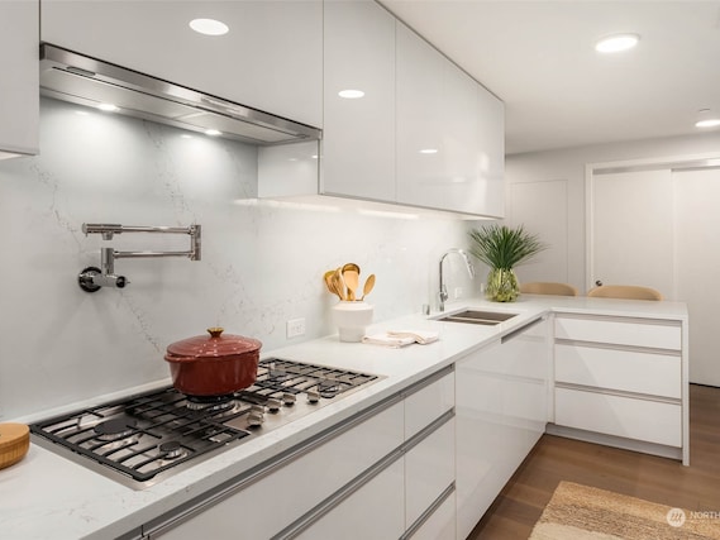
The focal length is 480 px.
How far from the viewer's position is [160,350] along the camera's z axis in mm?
1591

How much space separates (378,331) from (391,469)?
954 mm

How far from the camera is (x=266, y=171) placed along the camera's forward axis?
1897 mm

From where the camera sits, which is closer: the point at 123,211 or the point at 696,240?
the point at 123,211

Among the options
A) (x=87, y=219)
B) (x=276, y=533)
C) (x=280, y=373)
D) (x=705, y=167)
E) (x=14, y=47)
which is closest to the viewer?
(x=14, y=47)

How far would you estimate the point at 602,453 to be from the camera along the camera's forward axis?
328cm

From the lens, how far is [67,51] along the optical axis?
1.03 metres

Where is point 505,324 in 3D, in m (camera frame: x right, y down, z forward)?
(0.82, 0.31, 2.71)

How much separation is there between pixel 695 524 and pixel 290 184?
8.46ft

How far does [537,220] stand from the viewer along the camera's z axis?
5472mm

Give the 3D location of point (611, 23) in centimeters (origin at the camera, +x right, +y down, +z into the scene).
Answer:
(118, -116, 227)

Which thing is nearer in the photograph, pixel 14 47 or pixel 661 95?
pixel 14 47

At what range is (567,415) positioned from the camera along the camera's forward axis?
3461 millimetres

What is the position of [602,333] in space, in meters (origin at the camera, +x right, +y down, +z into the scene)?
(1.64, 0.43, 3.28)

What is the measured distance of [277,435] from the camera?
3.78 feet

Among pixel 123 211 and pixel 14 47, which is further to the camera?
pixel 123 211

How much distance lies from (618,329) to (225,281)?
2.66 m

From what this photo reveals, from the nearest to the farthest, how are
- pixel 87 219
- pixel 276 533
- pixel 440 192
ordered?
pixel 276 533
pixel 87 219
pixel 440 192

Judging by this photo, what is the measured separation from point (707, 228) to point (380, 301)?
12.7 feet

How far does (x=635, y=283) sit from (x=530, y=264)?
1.06m

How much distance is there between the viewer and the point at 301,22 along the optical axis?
1635 mm

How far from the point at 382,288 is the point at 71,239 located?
1717mm

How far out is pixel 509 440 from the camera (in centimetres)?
268
